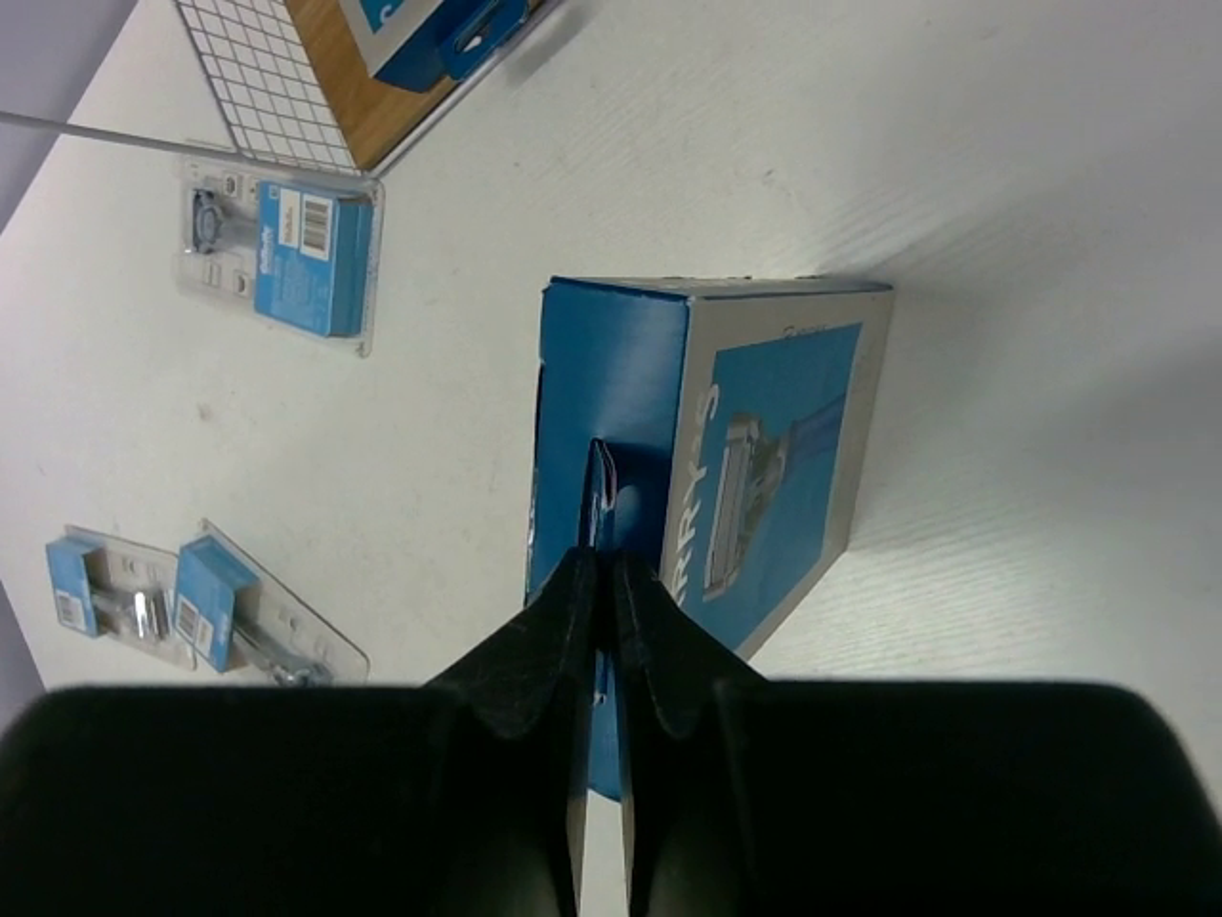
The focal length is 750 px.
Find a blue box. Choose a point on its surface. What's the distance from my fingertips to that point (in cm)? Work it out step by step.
Where the fingertips would meet: at (592, 551), depth: about 14.9 cm
Blue box: at (316, 230), depth: about 42.2 cm
Ahead = object depth - fingertip depth = 42.2 - 14.9 = 27.3 cm
Right of the fingertips: about -16.1 cm
Down from the fingertips: about -14.6 cm
Total distance = sqrt(ahead^2 + right^2 + down^2) = sqrt(27.3^2 + (-16.1)^2 + (-14.6)^2) = 34.9 cm
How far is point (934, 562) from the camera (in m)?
0.30
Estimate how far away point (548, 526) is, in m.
0.16
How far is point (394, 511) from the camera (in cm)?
46.4
